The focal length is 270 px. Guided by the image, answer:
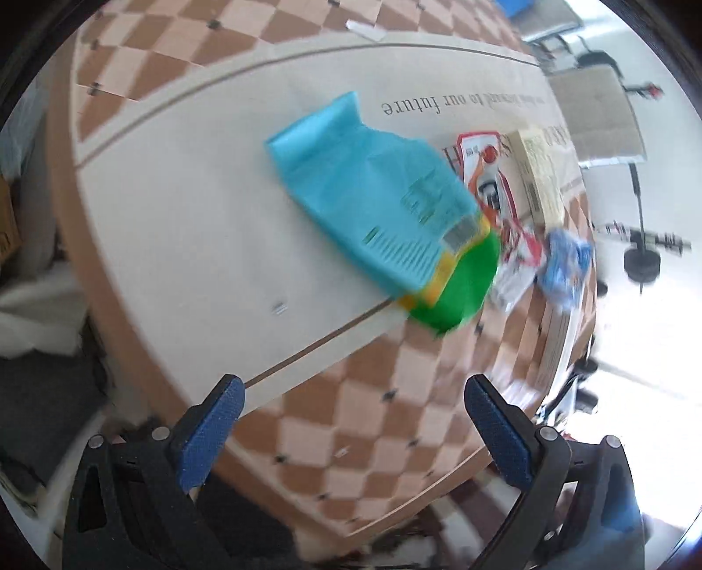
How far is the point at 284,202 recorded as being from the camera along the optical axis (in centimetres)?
19.8

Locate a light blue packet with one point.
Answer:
(369, 197)

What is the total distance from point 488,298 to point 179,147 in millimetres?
359

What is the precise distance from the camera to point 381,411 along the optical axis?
26.6 centimetres

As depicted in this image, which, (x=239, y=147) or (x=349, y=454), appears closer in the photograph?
(x=239, y=147)

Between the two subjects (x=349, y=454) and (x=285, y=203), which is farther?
(x=349, y=454)

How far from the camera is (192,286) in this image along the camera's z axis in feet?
0.59

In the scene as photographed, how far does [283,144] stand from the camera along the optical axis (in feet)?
0.59

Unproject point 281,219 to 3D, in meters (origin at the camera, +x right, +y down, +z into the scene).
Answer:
(-0.058, -0.061, 0.200)

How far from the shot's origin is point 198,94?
149 mm

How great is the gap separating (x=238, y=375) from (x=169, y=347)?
64mm

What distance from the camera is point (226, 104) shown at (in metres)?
0.16

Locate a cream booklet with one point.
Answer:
(540, 176)

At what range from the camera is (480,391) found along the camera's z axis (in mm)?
92

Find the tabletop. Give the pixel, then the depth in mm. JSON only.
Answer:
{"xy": [176, 211], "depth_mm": 166}

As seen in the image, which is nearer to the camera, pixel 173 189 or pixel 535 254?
pixel 173 189

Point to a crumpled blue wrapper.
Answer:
(566, 259)

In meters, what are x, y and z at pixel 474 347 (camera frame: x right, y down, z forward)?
(0.146, 0.062, 0.309)

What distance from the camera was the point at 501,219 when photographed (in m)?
0.29

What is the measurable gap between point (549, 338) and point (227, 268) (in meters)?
0.51

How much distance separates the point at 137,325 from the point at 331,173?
20.2cm
